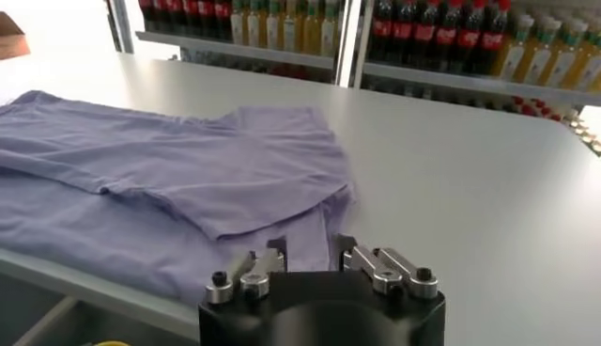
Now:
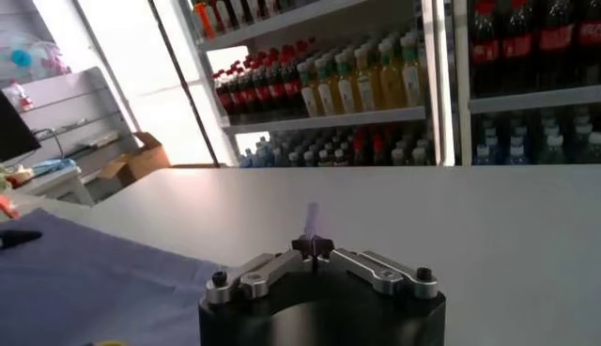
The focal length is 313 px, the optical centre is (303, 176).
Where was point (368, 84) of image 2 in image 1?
[292, 27]
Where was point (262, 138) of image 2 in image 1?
[174, 55]
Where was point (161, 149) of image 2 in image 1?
[24, 39]
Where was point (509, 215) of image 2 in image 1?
[379, 113]
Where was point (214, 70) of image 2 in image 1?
out of view
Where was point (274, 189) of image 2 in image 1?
[221, 80]
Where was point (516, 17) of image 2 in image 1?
[405, 9]
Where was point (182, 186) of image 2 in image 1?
[122, 64]
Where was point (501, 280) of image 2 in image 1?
[370, 135]
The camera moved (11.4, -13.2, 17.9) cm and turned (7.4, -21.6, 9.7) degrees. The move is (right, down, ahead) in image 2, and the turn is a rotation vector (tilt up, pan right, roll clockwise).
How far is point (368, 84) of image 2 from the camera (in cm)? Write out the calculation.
Same point in image 1: (292, 27)
Lens distortion: small
Corrected for the turn = (292, 27) rotated by (-7.4, 21.6, -9.7) degrees = (389, 63)
Disparity in x = 389 − 368 = 21 px
Pixels from centre = 389 − 303 = 86 px
Depth = (focal length × move right − pixels from centre × move ahead) / disparity = (313 × 11.4 − 86 × 17.9) / 21 = (3568.2 − 1539.4) / 21 = 2028.8 / 21 = 96.6 cm
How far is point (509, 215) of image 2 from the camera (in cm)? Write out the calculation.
Same point in image 1: (379, 113)
Lens distortion: small
Corrected for the turn = (379, 113) rotated by (-7.4, 21.6, -9.7) degrees = (509, 122)
Disparity in y = 122 − 215 = -93 px
Pixels from centre = 122 − 176 = -54 px
Depth = (focal length × move down − pixels from centre × move ahead) / disparity = (313 × (-13.2) − (-54) × 17.9) / (-93) = (-4131.6 − (-966.6)) / (-93) = -3165 / (-93) = 34.0 cm
